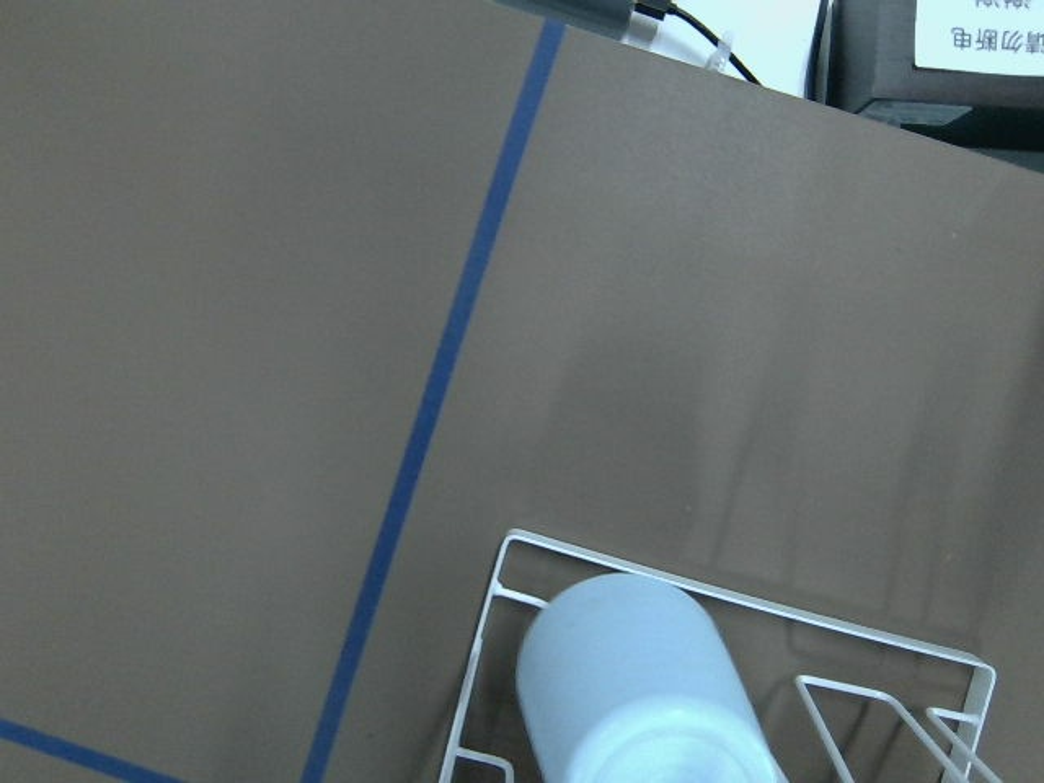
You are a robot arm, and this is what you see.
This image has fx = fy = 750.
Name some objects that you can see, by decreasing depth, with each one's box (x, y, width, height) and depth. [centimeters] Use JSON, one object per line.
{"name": "black plastic box", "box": [825, 0, 219, 150], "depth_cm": 37.5}
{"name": "white wire rack", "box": [439, 530, 561, 253], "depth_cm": 32.1}
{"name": "light blue cup", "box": [517, 574, 263, 209], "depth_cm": 20.4}

